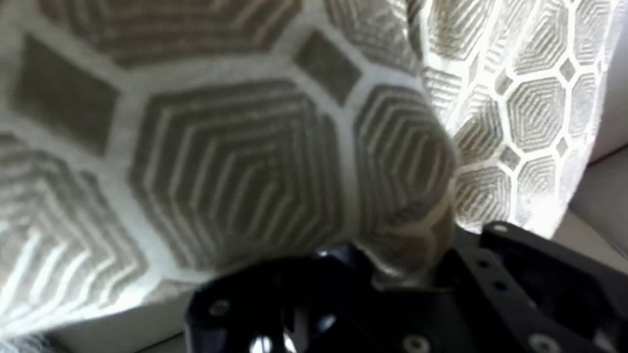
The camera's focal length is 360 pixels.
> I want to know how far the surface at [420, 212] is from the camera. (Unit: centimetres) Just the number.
8.8
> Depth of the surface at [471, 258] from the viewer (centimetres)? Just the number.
10.0
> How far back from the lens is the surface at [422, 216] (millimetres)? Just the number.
89
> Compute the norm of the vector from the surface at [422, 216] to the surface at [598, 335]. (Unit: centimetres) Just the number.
5.6
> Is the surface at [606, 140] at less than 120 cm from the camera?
Yes.
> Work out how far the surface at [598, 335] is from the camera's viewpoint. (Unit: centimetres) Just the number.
9.3
